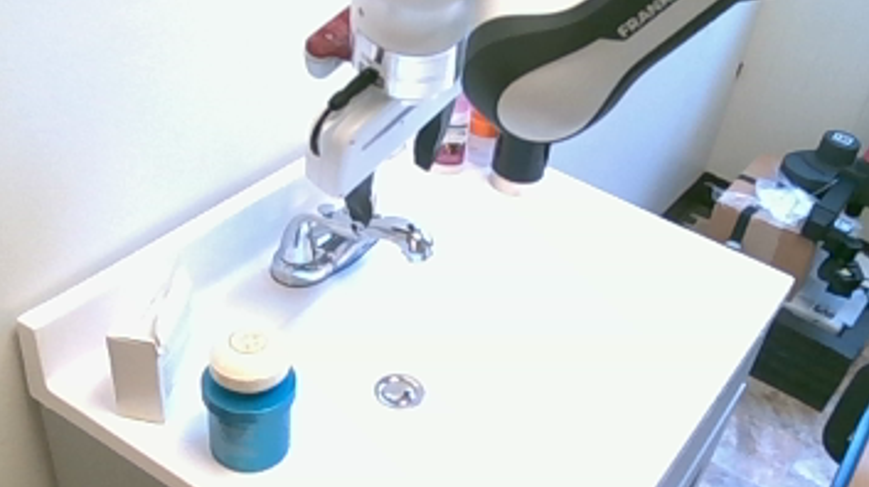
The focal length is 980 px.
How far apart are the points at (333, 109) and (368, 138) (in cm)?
5.4
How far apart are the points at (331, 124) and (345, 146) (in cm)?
2.0
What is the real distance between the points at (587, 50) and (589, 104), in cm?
3.8
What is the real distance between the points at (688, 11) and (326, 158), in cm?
29.4
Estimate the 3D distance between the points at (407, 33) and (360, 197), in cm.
18.6
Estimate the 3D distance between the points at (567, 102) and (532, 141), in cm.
4.2
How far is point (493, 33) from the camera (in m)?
0.597
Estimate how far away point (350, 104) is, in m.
0.714
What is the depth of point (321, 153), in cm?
73.2
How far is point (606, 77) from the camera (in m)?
0.590
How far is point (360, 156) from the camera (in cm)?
75.0
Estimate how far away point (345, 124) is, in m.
0.714
